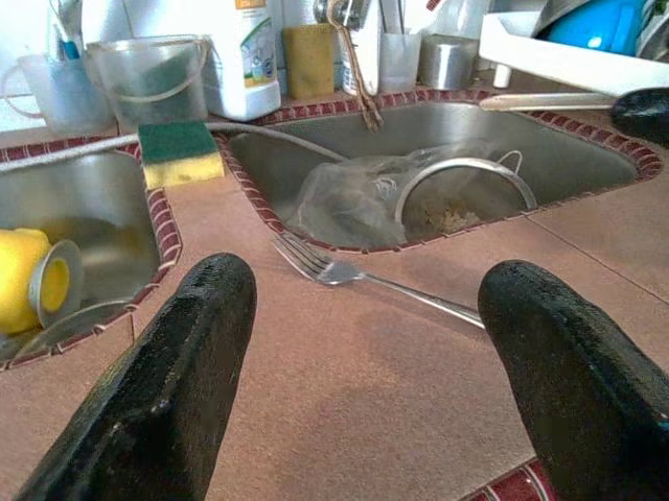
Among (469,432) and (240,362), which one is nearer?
(240,362)

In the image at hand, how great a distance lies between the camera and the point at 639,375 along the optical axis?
0.061m

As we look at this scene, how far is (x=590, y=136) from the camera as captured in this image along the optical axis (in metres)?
0.483

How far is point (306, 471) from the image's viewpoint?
160 millimetres

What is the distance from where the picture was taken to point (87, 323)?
39.0 cm

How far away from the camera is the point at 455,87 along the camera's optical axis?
2.030 feet

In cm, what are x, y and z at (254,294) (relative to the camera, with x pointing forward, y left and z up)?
(10.2, 2.1, -1.1)

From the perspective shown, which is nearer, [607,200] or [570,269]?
[570,269]

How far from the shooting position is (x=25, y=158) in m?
0.427

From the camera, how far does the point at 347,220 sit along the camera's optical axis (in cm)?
50.2

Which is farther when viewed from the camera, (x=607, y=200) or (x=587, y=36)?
(x=587, y=36)

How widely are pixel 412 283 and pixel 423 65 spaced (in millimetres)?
475

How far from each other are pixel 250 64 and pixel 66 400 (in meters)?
0.389

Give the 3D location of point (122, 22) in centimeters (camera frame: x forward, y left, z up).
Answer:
(47.0, 24.4, 25.4)

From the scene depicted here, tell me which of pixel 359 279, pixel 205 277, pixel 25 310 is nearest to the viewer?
pixel 205 277

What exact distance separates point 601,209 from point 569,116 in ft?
0.833

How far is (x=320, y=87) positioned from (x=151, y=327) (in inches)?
21.83

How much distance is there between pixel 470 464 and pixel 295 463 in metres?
0.068

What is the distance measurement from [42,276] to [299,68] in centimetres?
38.2

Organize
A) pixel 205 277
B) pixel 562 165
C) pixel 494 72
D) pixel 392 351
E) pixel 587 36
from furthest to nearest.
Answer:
1. pixel 494 72
2. pixel 587 36
3. pixel 562 165
4. pixel 392 351
5. pixel 205 277

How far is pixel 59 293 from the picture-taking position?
420 mm

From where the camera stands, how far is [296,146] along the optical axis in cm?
52.9

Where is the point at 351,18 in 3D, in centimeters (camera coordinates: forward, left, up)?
(50.9, -1.4, 27.9)
